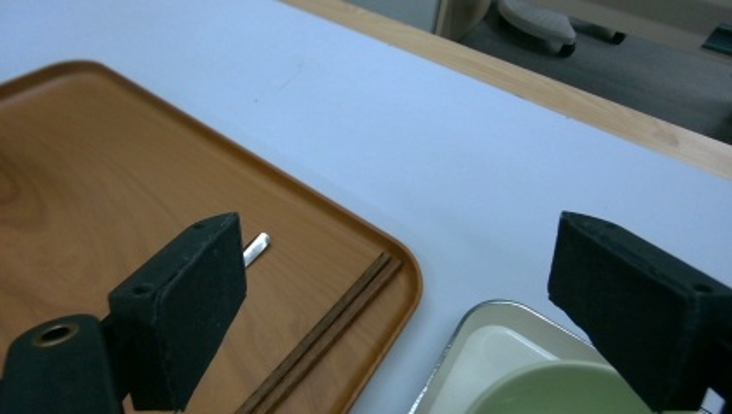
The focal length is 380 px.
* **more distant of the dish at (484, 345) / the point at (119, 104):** point at (119, 104)
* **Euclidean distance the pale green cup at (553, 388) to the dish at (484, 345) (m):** 0.06
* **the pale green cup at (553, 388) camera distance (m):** 0.14
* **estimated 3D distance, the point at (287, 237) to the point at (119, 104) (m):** 0.21
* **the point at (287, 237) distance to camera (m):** 0.24
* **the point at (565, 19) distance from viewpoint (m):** 1.62
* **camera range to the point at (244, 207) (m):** 0.26
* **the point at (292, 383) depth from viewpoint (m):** 0.19
